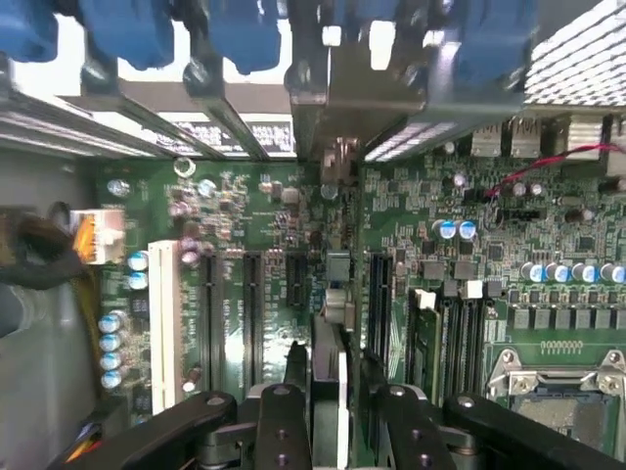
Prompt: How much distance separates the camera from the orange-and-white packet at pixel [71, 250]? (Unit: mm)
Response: No orange-and-white packet in view.

